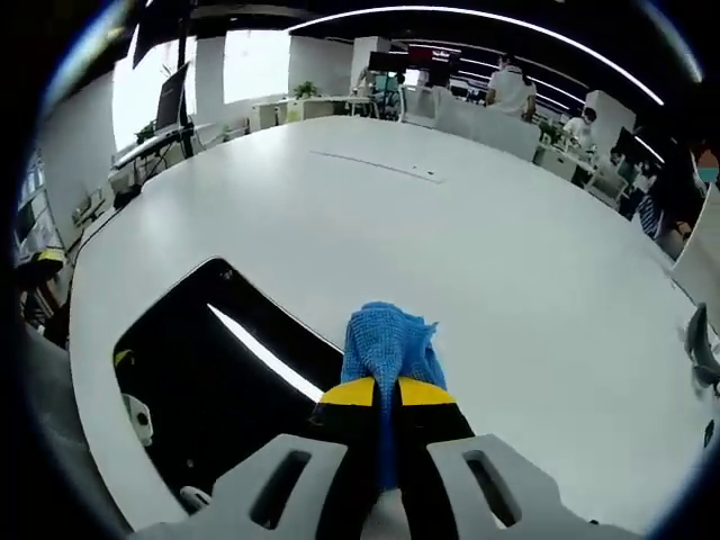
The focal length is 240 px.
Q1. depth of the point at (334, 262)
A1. 8.0 inches

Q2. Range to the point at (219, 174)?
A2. 14.8 inches

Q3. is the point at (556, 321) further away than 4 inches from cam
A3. yes

